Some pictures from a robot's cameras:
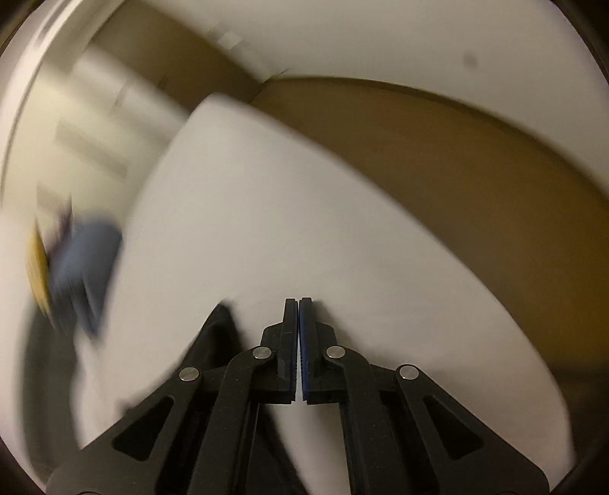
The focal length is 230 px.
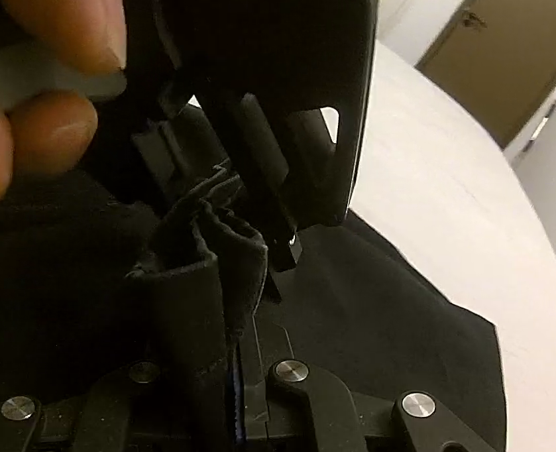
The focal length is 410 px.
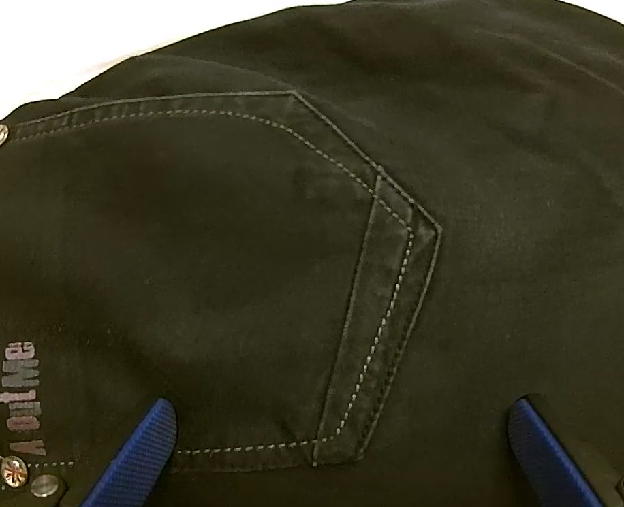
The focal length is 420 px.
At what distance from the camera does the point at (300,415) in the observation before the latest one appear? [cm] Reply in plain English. 7.6 cm from the camera.
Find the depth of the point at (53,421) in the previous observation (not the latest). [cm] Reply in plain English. It's roughly 6.5 cm from the lens.
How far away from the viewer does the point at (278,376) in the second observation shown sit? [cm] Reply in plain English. 8.3 cm.
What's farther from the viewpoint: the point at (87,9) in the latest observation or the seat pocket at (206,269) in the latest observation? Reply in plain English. I'd go with the point at (87,9) in the latest observation.
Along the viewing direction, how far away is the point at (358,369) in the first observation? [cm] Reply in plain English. It's 6.8 cm away.
